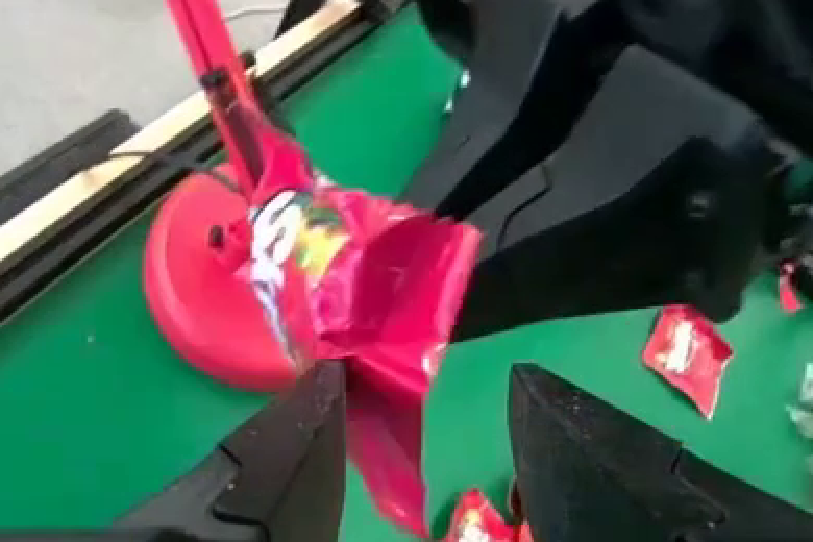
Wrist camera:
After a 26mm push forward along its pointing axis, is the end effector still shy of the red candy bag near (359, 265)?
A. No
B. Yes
A. No
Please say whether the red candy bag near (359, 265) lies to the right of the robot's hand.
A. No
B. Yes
A. No
